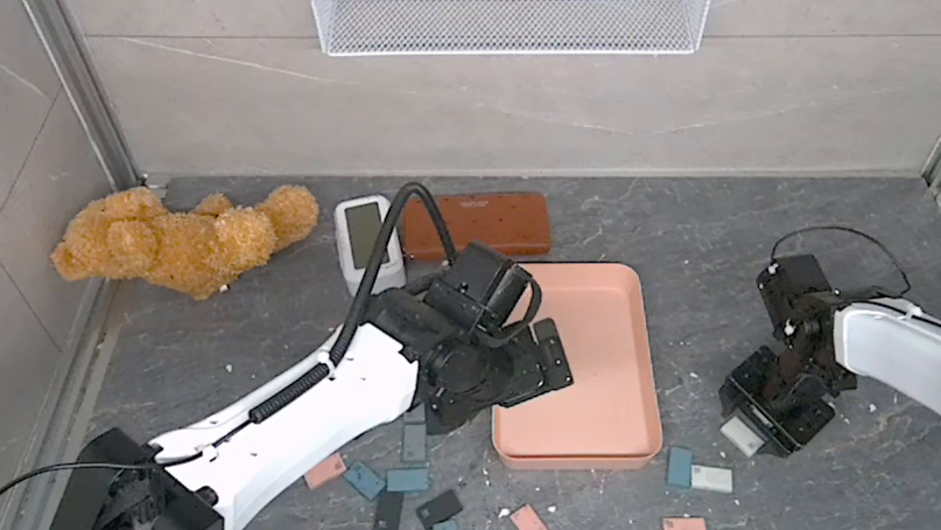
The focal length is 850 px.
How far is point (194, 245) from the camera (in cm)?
102.1
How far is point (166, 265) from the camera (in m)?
1.034
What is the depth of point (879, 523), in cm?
91.6
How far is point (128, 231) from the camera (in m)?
0.984
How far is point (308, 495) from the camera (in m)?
0.933
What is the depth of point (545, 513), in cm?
91.6
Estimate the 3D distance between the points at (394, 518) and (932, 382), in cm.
55.7
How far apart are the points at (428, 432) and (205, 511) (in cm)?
53.1
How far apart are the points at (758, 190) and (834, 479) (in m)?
0.442
